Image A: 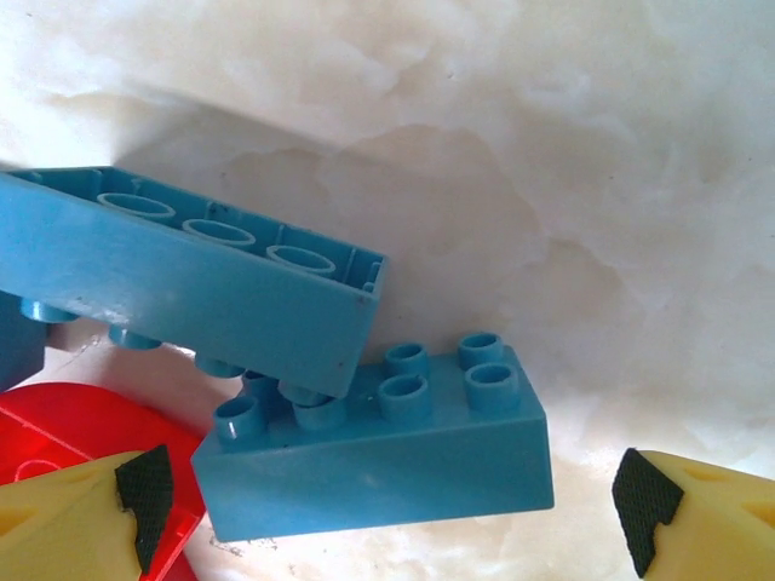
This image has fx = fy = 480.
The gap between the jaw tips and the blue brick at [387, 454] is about 1.4 centimeters.
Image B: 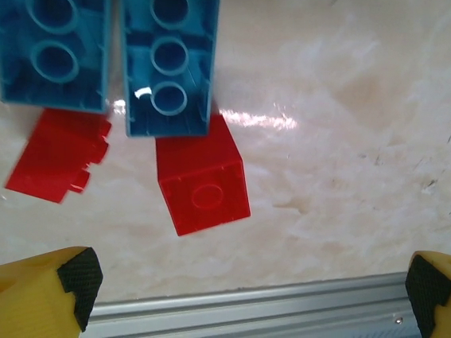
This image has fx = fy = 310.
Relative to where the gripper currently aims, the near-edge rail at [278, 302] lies 2.2 centimeters right and 14.6 centimeters down.
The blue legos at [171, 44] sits 7.7 centimeters from the gripper's fingertips.
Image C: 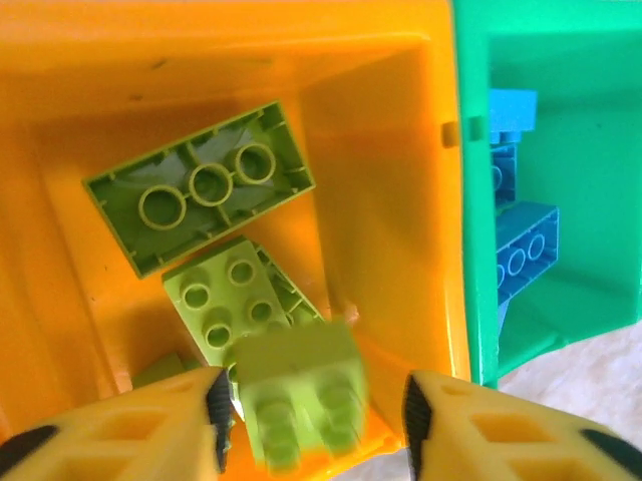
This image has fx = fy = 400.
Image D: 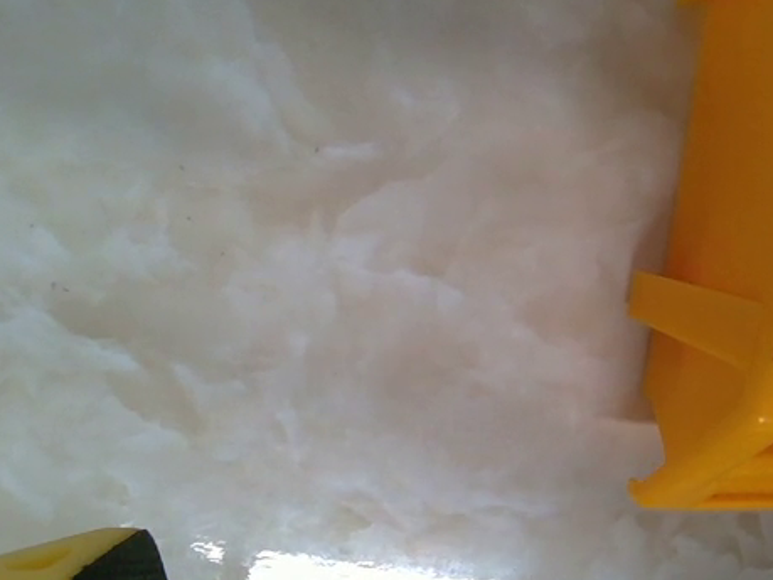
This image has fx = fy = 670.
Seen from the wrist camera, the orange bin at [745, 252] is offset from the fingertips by 5.8 centimeters right.
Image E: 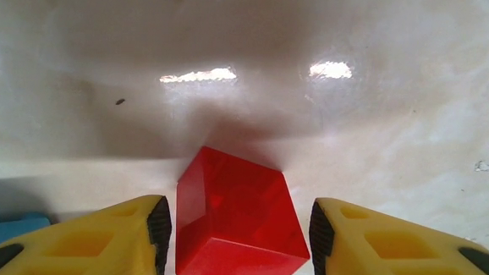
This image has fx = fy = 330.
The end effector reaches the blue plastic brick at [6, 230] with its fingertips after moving 7.2 centimeters left, 1.1 centimeters down and 0.2 centimeters forward.
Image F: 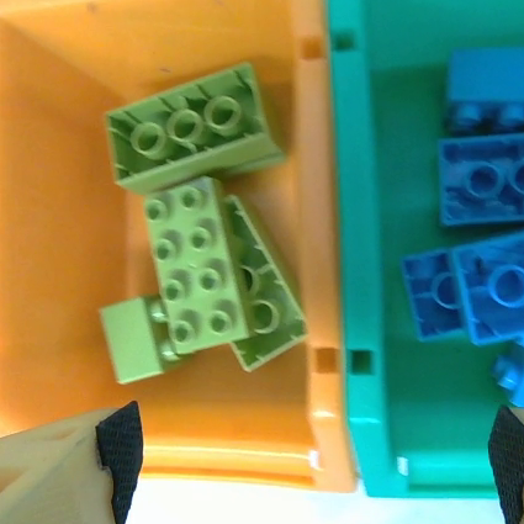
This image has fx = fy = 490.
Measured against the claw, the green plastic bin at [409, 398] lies right.
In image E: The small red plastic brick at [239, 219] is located 0.6 centimeters from the end effector's fingertips.
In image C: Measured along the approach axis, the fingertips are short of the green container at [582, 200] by 11.0 centimeters.
